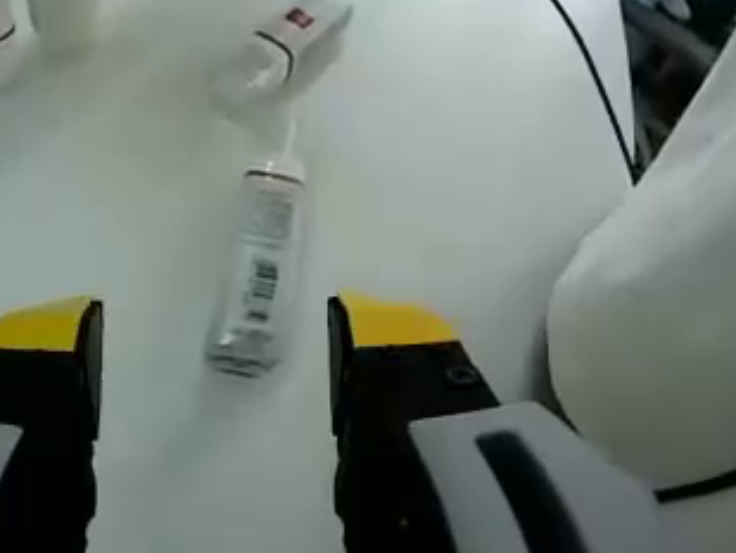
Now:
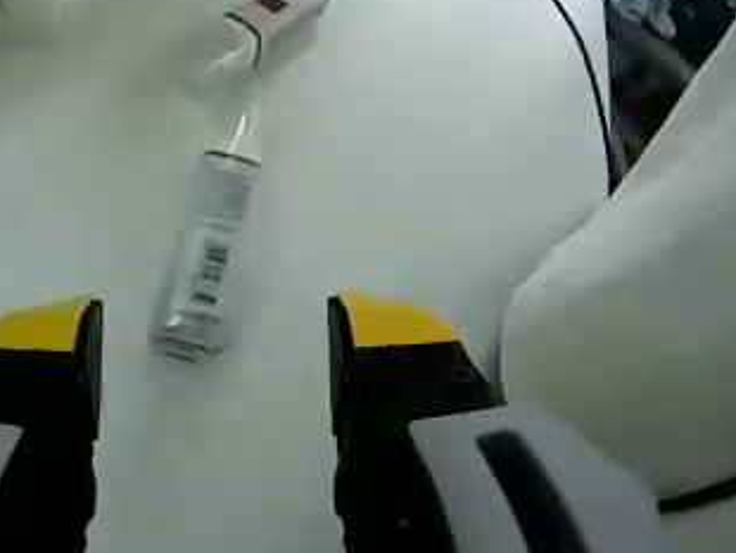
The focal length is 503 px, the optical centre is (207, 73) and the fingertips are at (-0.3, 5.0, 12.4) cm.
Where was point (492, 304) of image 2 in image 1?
[524, 299]
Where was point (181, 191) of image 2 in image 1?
[223, 210]
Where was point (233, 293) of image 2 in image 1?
[284, 309]
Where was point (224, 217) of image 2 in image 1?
[270, 235]
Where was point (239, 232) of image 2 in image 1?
[286, 249]
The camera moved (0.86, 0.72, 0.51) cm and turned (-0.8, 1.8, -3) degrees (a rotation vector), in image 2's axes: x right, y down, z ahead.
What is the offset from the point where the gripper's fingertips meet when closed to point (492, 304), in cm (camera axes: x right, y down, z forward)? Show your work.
Match in image 1: (524, 299)
Lens distortion: too large to triangulate
Estimated depth ≈ 19.7 cm
Right of the camera ≈ 13.8 cm
Down from the camera ≈ 11.3 cm
Offset = (right, down, depth) − fingertips = (13.8, 11.3, 19.7) − (-0.3, 5.0, 12.4) = (14.1, 6.3, 7.3) cm
Between the fingers? no
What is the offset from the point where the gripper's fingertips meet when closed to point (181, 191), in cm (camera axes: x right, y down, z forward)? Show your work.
Match in image 1: (223, 210)
Lens distortion: small
Without the rotation = (223, 210) rotated by (0.8, -1.8, 3) degrees = (200, 203)
Parallax in x = 200 − 181 = 19 px
Pixels from centre = 200 − 207 = -7 px
Depth = (focal length × move right − pixels from centre × move ahead) ÷ parallax = (503 × 0.86 − (-7) × 0.51) ÷ 19 = (432.58 − (-3.57)) ÷ 19 = 436.15 ÷ 19 = 23.0 cm
Right of the camera = (x − centre x) × depth ÷ focal length = (181 − 207) × 23.0 ÷ 503 = -1.2 cm
Down from the camera = (y − centre y) × depth ÷ focal length = (191 − 73) × 23.0 ÷ 503 = 5.4 cm
Offset = (right, down, depth) − fingertips = (-1.2, 5.4, 23.0) − (-0.3, 5.0, 12.4) = (-0.9, 0.4, 10.6) cm
Between the fingers? no
